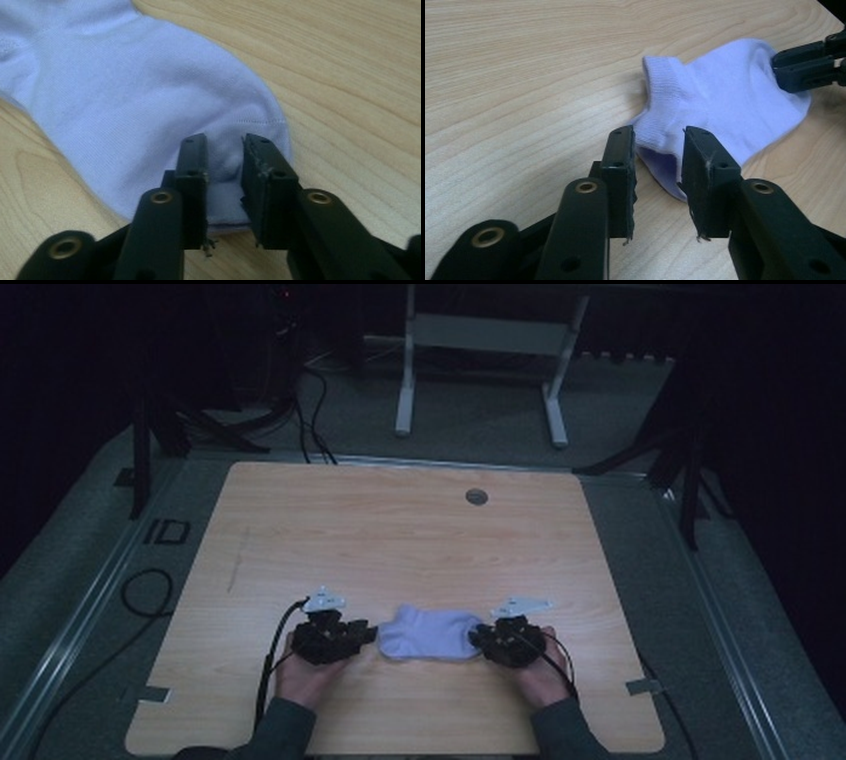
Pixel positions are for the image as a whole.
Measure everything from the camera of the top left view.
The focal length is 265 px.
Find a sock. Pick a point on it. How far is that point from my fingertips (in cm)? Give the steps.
Where the fingertips would meet: pixel (219, 160), depth ≈ 11.2 cm
Sock: pixel (124, 91), depth ≈ 11.2 cm
Ahead = object depth - fingertip depth = 11.2 - 11.2 = 0.0 cm
Right of the fingertips ≈ -4.0 cm
Down from the fingertips ≈ -2.9 cm
Total distance = sqrt(ahead^2 + right^2 + down^2) = sqrt(0.0^2 + (-4.0)^2 + (-2.9)^2) = 4.9 cm
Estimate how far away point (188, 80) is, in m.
0.10
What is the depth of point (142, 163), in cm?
9.7
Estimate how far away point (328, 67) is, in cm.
13.7
